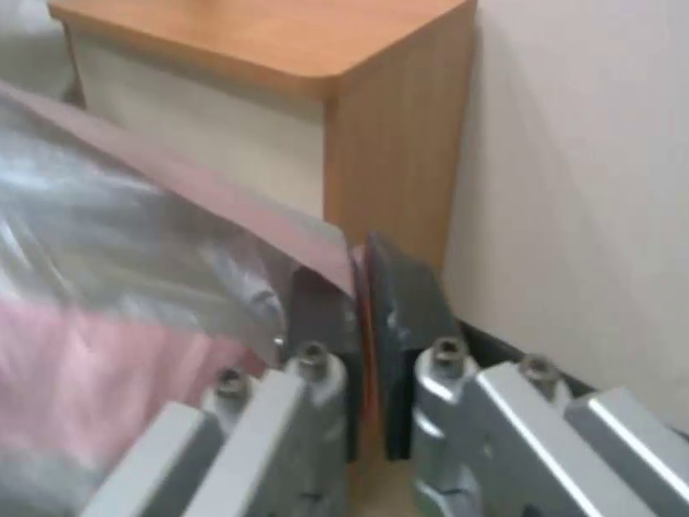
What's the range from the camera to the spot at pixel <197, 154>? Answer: Its depth is about 42.0 cm.
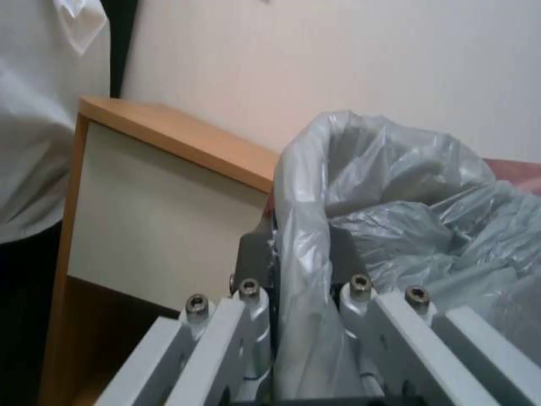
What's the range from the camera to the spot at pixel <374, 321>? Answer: Its depth is about 8.6 cm.
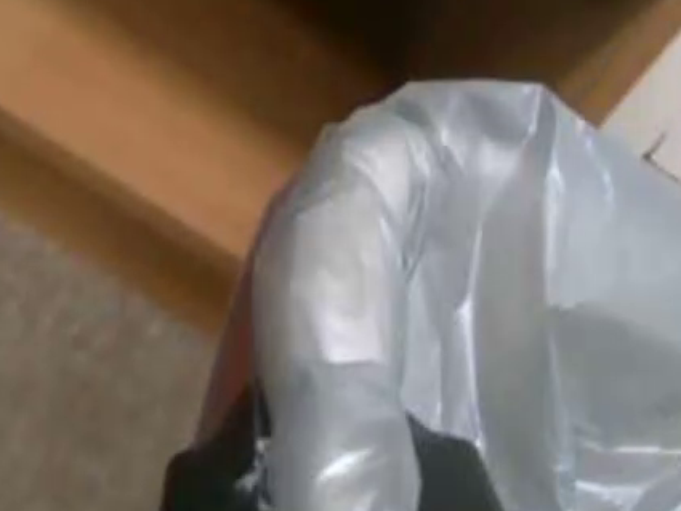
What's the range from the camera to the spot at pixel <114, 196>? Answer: Its depth is about 41.0 cm.
